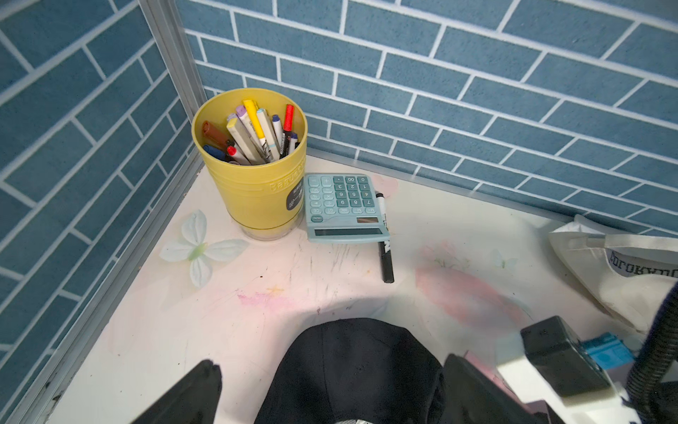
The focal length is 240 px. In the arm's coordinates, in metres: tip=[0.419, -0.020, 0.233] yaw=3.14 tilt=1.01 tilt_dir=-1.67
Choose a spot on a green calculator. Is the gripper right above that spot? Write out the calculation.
Green calculator: pixel (344, 218)
Going straight down, the gripper lands at: (305, 372)
Error right in the picture ≈ 0.049 m
Error up in the picture ≈ 0.190 m
Picture right, in the arm's axes = (cos(yaw), sin(yaw)) = (cos(3.14), sin(3.14)) = (-1.000, 0.002)
Picture up, in the arm's axes = (-sin(yaw), cos(yaw)) = (-0.002, -1.000)
Move = error right · picture right + error up · picture up = 0.049 · (-1.000, 0.002) + 0.190 · (-0.002, -1.000) = (-0.049, -0.190) m
Target = tip + move = (0.419, -0.020) + (-0.049, -0.190) = (0.370, -0.210) m
Length of the move = √((-0.049)² + (-0.190)²) = 0.196 m
Lined up (within 0.02 m)? 0.196 ≥ 0.02, so no
